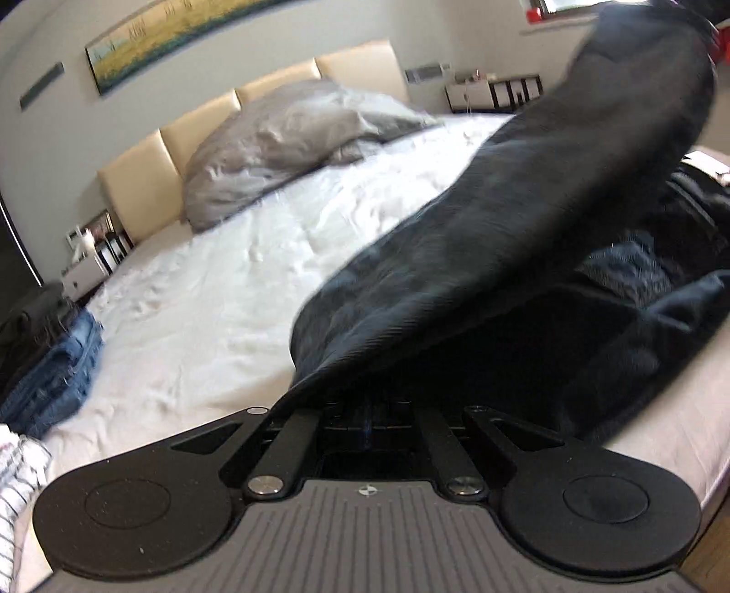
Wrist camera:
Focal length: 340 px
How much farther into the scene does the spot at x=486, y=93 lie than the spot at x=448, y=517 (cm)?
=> 146.1 cm
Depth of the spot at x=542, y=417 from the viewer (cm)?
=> 15.5 cm
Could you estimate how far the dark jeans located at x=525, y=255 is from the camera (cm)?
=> 9.2 cm
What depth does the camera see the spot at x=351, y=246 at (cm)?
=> 46.4 cm
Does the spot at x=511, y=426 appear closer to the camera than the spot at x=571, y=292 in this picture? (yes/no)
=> Yes
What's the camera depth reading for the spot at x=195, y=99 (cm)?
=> 145.1 cm
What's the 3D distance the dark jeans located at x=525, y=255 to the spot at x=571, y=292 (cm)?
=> 13.2 cm
